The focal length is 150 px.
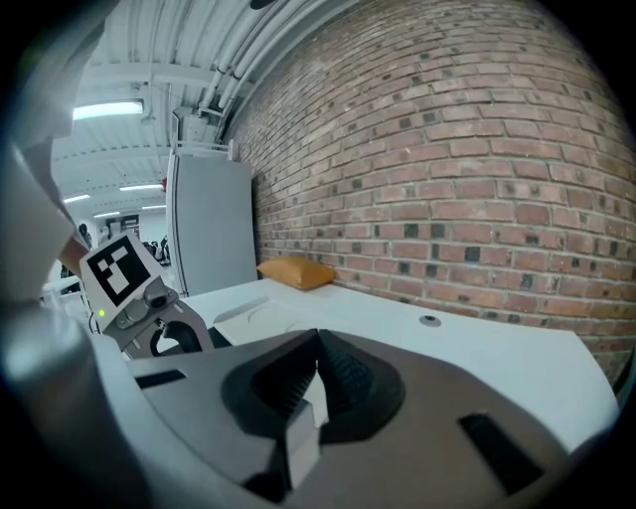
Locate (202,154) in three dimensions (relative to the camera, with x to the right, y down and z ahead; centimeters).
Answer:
(-121.9, -103.8, 113.3)

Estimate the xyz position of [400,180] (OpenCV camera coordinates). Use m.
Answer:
(0.252, -0.234, 0.409)

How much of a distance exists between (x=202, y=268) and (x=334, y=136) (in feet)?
3.30

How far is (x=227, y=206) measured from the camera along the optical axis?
859mm

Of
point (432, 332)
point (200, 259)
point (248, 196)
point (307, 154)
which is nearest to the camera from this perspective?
point (432, 332)

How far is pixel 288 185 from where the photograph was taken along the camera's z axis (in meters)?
0.79

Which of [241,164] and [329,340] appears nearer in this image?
[329,340]

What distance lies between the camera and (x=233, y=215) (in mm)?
897

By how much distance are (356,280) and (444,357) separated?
39.5cm

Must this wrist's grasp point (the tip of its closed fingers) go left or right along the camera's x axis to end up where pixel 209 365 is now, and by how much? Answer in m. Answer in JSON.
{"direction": "left", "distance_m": 0.041}

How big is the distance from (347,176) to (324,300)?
1.544 ft

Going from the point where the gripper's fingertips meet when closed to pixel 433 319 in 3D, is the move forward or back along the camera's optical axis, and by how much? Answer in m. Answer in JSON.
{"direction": "forward", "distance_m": 0.225}

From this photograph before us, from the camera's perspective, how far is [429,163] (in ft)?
1.11

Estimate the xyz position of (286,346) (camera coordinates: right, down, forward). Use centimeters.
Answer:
(-2.1, 5.7, 8.4)

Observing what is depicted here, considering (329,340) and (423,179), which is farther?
(423,179)

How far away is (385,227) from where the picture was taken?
0.47m

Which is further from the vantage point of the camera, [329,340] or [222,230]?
[222,230]

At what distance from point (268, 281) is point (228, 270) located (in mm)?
400

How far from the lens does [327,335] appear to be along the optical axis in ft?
0.34

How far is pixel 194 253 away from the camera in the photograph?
0.73m

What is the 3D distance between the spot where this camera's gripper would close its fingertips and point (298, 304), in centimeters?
40.1

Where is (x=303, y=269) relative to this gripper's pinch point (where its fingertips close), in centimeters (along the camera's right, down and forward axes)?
(-5.5, 0.1, 43.8)

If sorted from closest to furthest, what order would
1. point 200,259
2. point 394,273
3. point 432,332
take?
1. point 432,332
2. point 394,273
3. point 200,259

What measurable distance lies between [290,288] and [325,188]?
45.7cm

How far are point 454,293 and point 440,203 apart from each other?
0.869ft

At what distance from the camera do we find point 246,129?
3.735 ft

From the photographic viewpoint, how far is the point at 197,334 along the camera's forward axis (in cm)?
14.9
